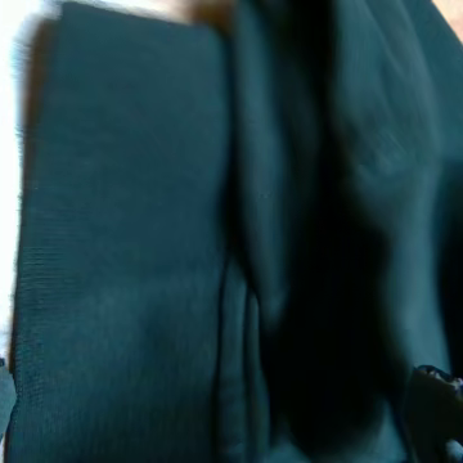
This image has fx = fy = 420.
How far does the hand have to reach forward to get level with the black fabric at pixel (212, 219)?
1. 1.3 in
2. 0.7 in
1. 1.3 in
